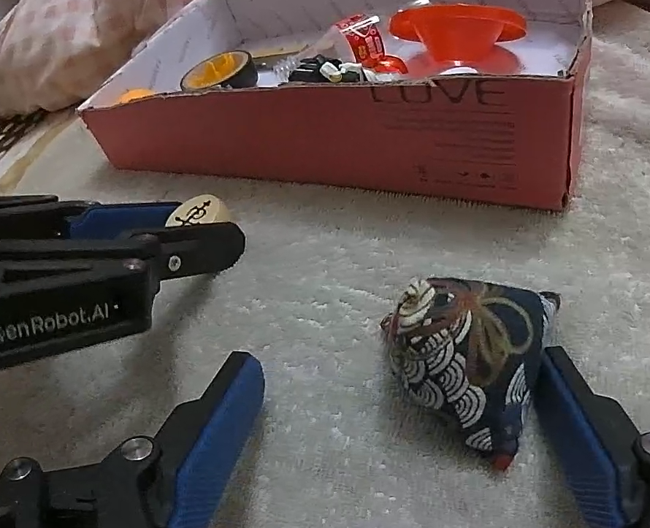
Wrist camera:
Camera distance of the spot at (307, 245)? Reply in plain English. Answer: The spot at (307, 245) sits about 170 mm away.
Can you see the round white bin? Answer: no
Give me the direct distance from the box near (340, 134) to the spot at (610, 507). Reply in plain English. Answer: My estimate is 142 mm.
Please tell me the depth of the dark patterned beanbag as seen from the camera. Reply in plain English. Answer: Its depth is about 96 mm.
